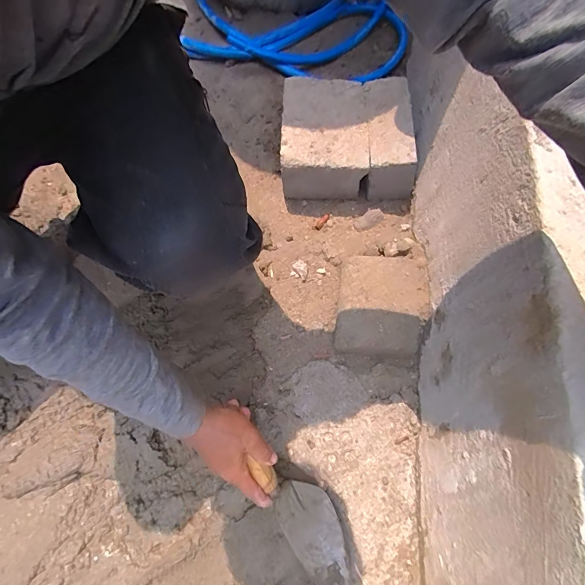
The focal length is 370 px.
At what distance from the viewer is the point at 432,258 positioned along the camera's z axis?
0.570 meters

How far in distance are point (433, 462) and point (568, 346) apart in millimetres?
280

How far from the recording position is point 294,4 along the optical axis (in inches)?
32.61

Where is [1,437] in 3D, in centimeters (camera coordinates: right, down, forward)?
(-42.8, 21.3, 54.6)

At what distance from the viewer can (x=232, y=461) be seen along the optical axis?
1.435 feet

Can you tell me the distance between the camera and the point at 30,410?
0.564 meters

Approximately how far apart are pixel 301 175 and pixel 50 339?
0.470 meters

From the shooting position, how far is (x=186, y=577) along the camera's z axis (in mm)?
505

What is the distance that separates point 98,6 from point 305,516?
1.913 feet

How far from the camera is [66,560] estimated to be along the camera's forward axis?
50.3 centimetres

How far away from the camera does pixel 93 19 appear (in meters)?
0.235

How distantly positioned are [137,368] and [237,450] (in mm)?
156

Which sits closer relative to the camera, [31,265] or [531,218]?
[31,265]

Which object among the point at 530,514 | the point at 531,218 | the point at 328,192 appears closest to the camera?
the point at 530,514

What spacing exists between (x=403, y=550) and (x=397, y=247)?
45.5cm

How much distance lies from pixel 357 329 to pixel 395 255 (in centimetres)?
15.1

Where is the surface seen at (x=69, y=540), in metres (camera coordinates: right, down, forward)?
(-0.308, 0.342, 0.514)

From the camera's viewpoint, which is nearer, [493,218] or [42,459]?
[493,218]

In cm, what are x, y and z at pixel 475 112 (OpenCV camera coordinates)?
(23.9, -23.5, 48.6)

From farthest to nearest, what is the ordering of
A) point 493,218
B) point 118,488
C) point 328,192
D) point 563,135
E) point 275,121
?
point 275,121 → point 328,192 → point 118,488 → point 493,218 → point 563,135

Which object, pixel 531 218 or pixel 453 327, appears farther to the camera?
pixel 453 327

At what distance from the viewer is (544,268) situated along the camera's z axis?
0.326 meters

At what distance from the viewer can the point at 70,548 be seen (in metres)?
0.509
